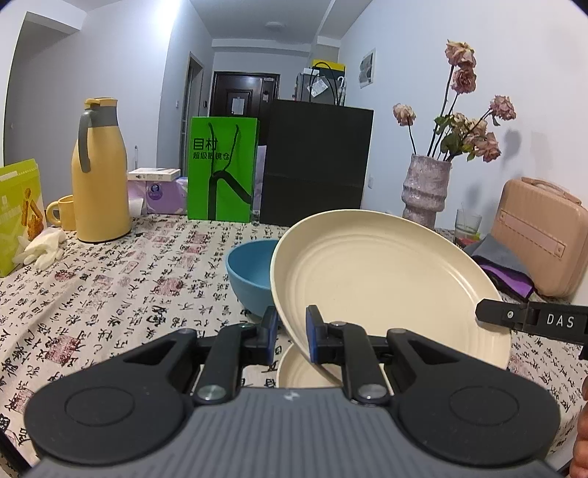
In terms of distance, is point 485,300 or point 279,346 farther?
point 279,346

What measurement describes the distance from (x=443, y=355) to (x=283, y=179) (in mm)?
648

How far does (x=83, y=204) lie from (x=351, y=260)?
554mm

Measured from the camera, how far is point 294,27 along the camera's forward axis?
316.6 centimetres

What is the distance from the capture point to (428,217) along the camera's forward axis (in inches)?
28.75

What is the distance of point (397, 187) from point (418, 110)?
0.522m

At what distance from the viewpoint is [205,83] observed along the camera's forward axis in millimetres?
3990

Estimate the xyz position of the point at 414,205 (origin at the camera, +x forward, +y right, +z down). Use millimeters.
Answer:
(725, 348, -111)

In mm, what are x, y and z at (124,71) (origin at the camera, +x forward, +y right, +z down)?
(2122, -1842, -1890)

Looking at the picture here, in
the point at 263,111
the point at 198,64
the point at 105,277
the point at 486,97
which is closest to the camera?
the point at 105,277

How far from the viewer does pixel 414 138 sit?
1.430 meters

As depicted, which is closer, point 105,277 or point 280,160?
point 105,277

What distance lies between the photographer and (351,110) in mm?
607

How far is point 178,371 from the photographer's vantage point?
0.221 ft

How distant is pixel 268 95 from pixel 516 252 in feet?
15.968

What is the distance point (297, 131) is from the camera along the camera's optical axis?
641mm

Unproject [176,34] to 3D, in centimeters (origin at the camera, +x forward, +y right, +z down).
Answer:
(221.0, -131.5, -238.3)

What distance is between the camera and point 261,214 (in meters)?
0.717

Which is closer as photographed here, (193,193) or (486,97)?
(193,193)

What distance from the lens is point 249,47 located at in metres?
3.908

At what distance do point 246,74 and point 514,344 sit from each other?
5.222 metres

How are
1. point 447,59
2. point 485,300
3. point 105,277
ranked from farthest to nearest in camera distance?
point 447,59, point 105,277, point 485,300

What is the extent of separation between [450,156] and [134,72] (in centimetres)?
307.1
